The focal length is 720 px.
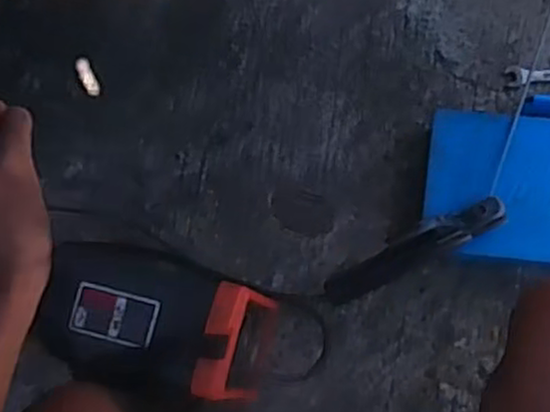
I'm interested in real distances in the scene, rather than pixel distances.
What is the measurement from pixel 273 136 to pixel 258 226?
107 millimetres

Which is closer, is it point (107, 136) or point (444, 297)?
point (444, 297)

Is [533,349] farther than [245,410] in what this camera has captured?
No

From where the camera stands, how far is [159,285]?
802 mm

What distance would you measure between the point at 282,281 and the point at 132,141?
9.74 inches

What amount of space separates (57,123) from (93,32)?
0.390ft

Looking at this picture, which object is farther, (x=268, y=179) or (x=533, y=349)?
(x=268, y=179)

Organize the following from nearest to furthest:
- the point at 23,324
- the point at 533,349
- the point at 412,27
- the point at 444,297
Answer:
the point at 23,324
the point at 533,349
the point at 444,297
the point at 412,27

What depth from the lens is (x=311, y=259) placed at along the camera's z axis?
0.792m

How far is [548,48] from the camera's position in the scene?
2.637 ft

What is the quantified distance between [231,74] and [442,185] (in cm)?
28.9

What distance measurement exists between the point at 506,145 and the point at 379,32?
209 mm

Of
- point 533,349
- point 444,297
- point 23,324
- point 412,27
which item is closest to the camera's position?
point 23,324

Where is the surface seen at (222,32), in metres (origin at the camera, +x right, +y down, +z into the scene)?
(-0.060, -0.203, 0.879)

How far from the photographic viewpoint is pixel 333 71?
2.765 ft

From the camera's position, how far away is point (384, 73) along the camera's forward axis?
83.2 cm

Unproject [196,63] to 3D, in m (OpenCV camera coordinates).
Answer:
(-0.091, -0.167, 0.879)

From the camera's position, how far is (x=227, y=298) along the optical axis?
24.96 inches

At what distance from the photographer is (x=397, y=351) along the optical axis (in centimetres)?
75.6

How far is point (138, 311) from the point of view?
2.142ft

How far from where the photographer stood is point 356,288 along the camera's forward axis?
71.4 cm

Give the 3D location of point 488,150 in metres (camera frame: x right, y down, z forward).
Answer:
(0.223, -0.057, 0.743)

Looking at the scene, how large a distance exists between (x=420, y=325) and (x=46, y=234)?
1.472 feet
